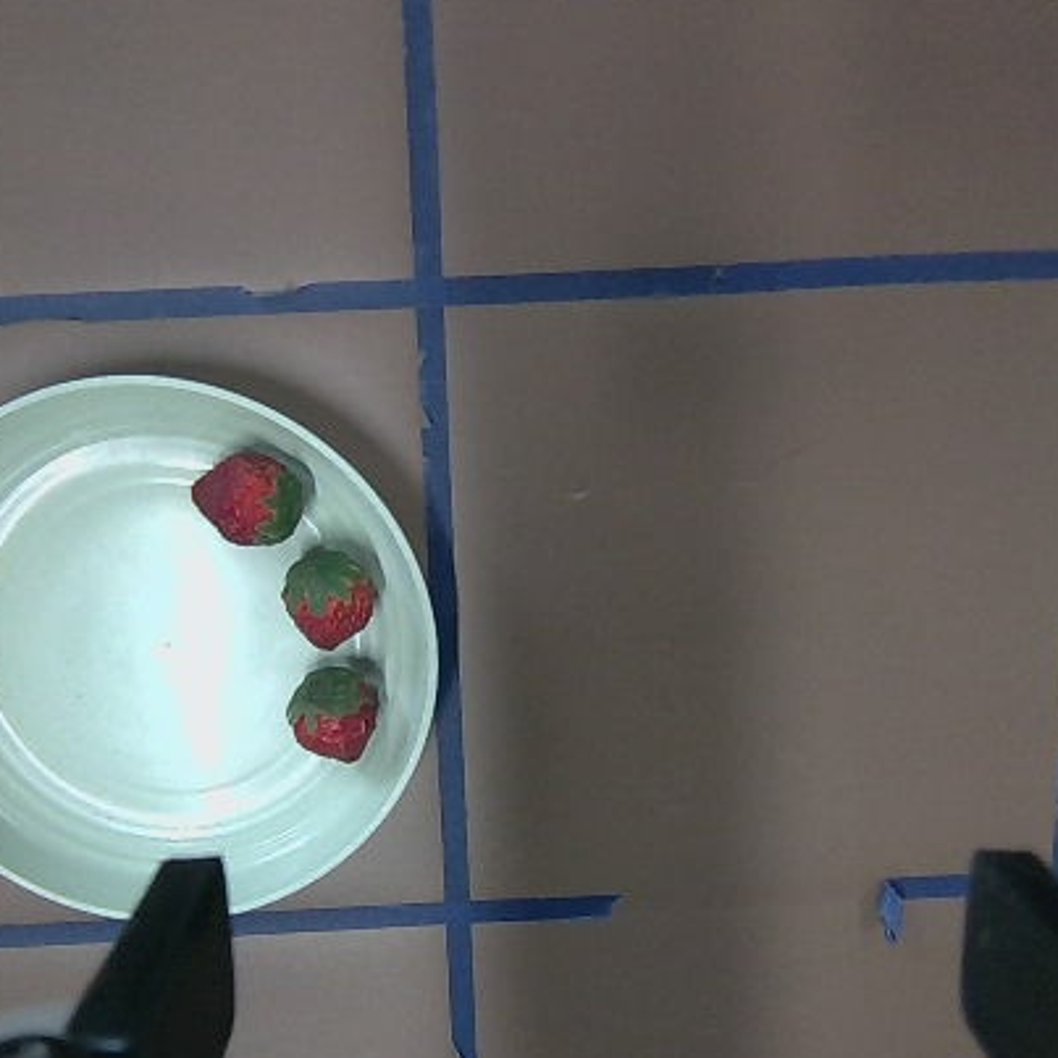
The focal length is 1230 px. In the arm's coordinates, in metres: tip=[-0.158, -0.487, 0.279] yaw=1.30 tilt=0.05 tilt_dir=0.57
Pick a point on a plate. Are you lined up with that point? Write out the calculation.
Plate: pixel (69, 668)
Spot straight below the gripper: (526, 502)
Offset right in the image ≈ -0.167 m
Offset up in the image ≈ -0.057 m
Image right, in the arm's axes = (cos(yaw), sin(yaw)) = (cos(1.30), sin(1.30)) = (0.267, 0.964)
Image up, in the arm's axes = (-sin(yaw), cos(yaw)) = (-0.964, 0.267)
Move = offset right × image right + offset up × image up = -0.167 × (0.267, 0.964) + (-0.057) × (-0.964, 0.267) = (0.010, -0.176) m
Goal = tip + move = (-0.158, -0.487) + (0.010, -0.176) = (-0.148, -0.663) m
Length of the move = √(0.010² + (-0.176)²) = 0.176 m
Lined up (within 0.02 m)? 0.176 ≥ 0.02, so no
